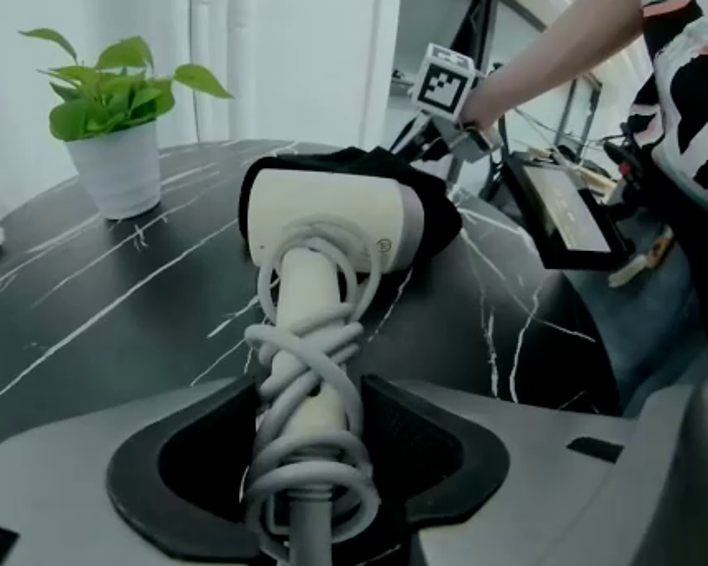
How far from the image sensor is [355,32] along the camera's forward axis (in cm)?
71.2

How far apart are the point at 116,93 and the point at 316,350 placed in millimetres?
291

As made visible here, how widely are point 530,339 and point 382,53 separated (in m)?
1.18

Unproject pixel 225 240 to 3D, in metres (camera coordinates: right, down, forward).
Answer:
(-0.118, -0.039, 0.207)

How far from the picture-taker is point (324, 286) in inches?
4.45

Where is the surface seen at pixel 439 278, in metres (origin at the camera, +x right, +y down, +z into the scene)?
(0.075, -0.004, 0.219)

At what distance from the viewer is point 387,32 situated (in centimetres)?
75.5

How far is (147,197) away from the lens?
209 millimetres

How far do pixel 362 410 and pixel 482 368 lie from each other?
0.10 m

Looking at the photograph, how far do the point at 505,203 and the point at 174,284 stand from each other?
56.06 inches

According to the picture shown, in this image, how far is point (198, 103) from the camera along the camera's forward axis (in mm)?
516

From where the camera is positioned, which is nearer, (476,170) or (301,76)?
(301,76)

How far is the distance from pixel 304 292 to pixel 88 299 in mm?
176

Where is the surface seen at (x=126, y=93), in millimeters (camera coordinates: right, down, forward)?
(-211, -183, 136)

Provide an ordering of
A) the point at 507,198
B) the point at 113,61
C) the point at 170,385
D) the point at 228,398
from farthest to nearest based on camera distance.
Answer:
the point at 507,198 > the point at 113,61 > the point at 170,385 > the point at 228,398

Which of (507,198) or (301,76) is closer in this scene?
(301,76)

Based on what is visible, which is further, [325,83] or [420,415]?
[325,83]

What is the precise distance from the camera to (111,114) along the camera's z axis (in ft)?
0.42

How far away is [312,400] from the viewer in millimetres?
87

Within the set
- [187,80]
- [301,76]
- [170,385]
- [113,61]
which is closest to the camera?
[170,385]

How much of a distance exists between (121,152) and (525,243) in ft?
1.56

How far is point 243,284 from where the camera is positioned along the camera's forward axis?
0.17 m

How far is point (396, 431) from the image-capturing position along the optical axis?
0.251 ft
